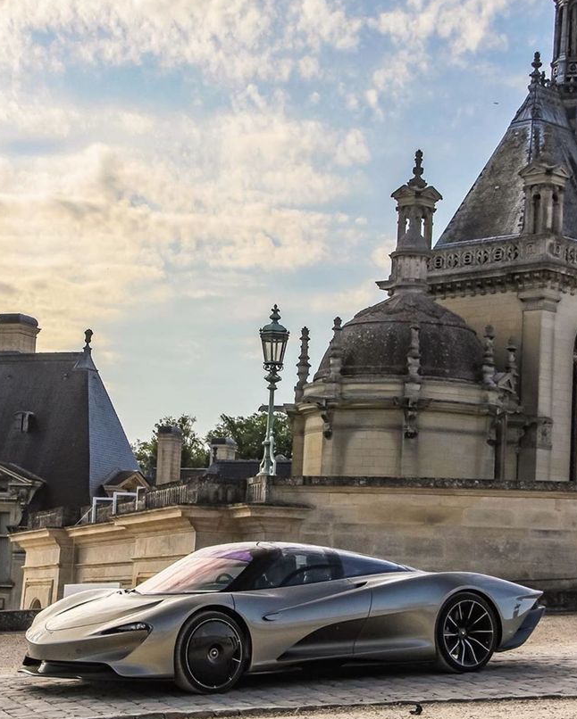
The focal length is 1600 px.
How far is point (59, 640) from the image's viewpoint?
478 inches

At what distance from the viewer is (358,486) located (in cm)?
2217

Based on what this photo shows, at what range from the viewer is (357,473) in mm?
37176

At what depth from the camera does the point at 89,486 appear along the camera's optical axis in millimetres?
46211

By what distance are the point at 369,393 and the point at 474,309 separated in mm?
9404

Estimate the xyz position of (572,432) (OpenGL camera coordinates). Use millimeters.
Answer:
(8031, -2055, -45104)

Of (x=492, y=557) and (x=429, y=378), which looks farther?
(x=429, y=378)

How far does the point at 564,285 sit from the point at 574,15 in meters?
12.3

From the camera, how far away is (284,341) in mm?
23672

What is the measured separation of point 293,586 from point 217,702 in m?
1.53

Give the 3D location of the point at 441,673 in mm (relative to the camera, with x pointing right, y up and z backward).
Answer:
(1223, -2514, -12750)

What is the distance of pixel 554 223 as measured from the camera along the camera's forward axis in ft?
145

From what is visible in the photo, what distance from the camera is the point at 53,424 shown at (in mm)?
48196

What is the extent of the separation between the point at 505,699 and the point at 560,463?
33.6 m

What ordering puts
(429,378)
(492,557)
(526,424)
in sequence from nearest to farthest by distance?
(492,557) → (429,378) → (526,424)

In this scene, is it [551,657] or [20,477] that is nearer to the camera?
[551,657]

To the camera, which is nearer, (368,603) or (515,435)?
(368,603)

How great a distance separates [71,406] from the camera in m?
48.3

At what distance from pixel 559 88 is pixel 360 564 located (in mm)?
40964

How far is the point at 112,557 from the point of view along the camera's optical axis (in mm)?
29091

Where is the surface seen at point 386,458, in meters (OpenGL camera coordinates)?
(2.27, -2.29, -37.09)

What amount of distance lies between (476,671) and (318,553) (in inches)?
62.2

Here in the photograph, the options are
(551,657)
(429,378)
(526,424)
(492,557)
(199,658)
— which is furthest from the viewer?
(526,424)
